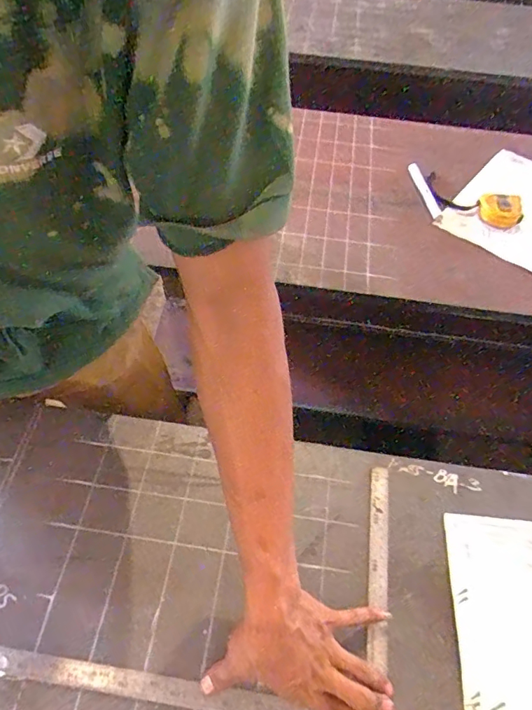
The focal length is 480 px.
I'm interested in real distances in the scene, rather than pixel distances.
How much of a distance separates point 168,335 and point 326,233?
29.7 centimetres

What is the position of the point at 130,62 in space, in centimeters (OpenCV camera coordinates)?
(-6.3, -13.6, 22.2)

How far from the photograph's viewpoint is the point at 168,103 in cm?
22.9

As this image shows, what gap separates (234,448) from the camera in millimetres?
354

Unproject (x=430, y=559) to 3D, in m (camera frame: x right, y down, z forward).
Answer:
(0.178, 0.222, 0.516)

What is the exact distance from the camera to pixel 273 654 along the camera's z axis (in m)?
0.39

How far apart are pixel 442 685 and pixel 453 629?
0.05 meters

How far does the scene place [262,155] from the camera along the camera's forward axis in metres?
0.26

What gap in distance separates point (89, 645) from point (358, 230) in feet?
2.12

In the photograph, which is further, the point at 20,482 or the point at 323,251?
the point at 323,251

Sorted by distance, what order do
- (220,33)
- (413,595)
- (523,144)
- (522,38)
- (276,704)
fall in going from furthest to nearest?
1. (523,144)
2. (522,38)
3. (413,595)
4. (276,704)
5. (220,33)

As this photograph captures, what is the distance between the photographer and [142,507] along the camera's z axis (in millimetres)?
536

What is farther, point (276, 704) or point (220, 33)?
point (276, 704)

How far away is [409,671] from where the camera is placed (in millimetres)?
454

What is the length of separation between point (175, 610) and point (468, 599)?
30.1 cm

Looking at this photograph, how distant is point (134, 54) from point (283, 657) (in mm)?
429

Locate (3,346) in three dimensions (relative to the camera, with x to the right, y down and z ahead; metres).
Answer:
(-0.262, -0.009, 0.477)

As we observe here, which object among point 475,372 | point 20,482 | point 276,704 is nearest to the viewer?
point 276,704

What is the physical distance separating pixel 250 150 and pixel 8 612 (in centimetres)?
49.3

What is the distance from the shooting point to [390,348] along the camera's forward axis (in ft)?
2.24

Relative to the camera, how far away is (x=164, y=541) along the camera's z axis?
0.51 meters

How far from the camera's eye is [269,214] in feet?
0.89
